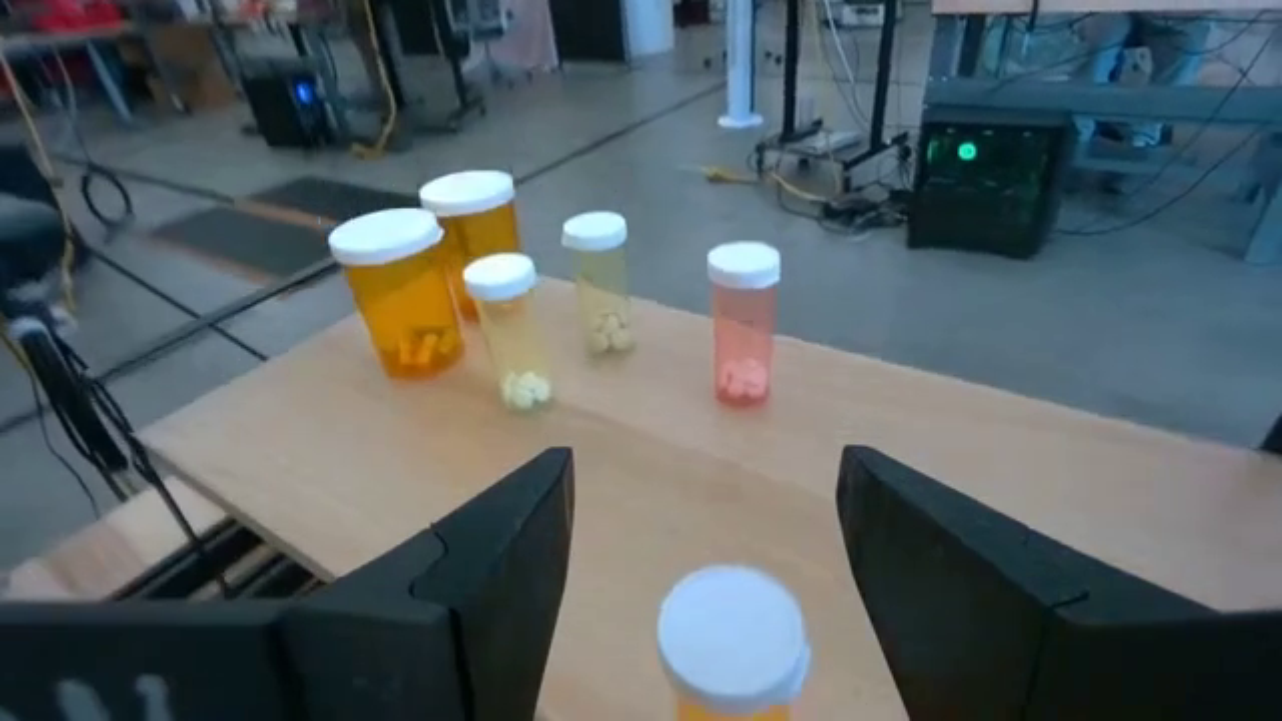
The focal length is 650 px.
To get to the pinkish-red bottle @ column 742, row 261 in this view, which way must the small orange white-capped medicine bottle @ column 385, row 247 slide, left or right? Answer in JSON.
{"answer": "right"}
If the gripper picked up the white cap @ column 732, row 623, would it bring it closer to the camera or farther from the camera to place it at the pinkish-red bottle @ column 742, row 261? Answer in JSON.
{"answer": "farther"}
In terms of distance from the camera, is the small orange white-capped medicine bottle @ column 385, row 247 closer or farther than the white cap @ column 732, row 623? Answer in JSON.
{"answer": "farther"}
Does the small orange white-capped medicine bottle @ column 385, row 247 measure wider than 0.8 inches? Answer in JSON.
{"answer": true}
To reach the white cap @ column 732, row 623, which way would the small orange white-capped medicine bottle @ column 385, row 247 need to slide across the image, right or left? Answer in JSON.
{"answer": "right"}
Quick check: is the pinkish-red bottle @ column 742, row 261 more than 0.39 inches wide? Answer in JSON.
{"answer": true}
